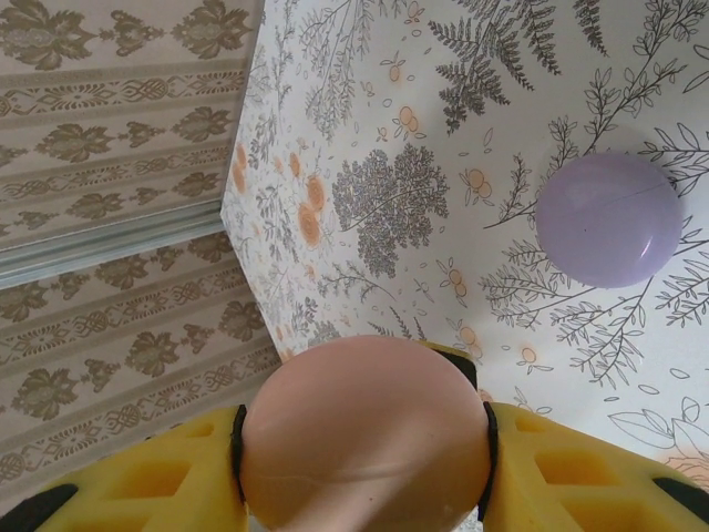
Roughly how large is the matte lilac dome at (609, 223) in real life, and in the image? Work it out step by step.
True size ≈ 4.7 cm
Edge pixels: (609, 153), (609, 287)
Size in pixels = 287 − 153 = 134 px
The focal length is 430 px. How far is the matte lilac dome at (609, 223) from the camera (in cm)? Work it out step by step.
Depth = focal length × true size / size in pixels = 430 × 4.7 / 134 = 15.1 cm
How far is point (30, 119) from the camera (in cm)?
40.3
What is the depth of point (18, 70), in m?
0.354
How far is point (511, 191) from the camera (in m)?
0.201
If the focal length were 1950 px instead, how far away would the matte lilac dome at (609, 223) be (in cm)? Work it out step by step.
Depth = focal length × true size / size in pixels = 1950 × 4.7 / 134 = 68.4 cm
